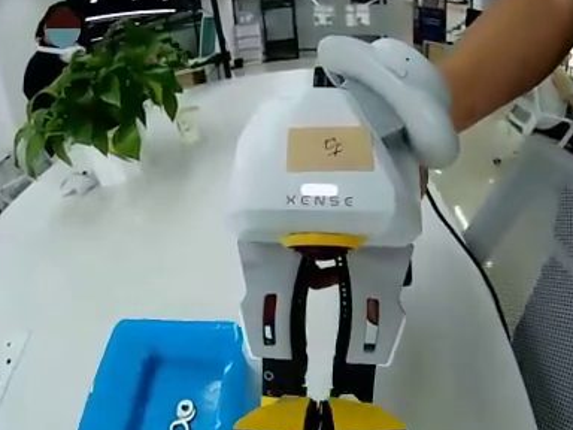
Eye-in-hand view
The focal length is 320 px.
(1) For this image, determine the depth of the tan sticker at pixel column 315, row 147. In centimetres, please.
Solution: About 9.1 centimetres.
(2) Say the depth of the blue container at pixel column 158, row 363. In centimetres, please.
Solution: About 26.0 centimetres.
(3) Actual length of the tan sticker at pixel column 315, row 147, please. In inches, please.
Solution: About 1.0 inches.
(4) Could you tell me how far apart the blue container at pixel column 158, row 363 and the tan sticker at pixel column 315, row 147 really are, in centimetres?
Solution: About 26.3 centimetres.
